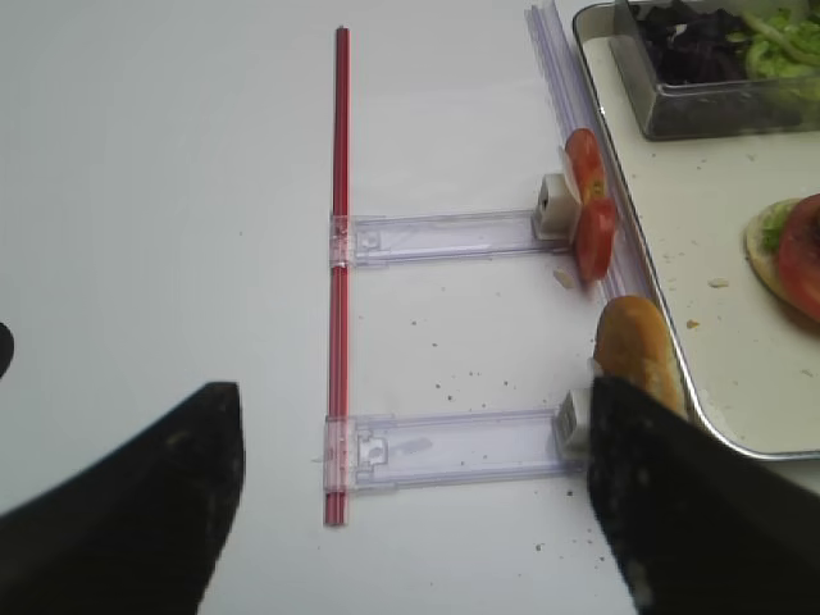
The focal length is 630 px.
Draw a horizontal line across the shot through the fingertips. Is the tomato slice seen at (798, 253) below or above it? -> above
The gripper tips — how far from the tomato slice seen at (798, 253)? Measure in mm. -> around 323 mm
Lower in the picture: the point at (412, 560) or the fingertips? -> the point at (412, 560)
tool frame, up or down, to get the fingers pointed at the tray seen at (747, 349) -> down
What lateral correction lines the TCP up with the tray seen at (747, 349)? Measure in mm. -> right: 190 mm
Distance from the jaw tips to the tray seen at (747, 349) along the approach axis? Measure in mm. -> around 212 mm
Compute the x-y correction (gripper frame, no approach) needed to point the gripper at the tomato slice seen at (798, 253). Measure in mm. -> right: 220 mm, down: 47 mm
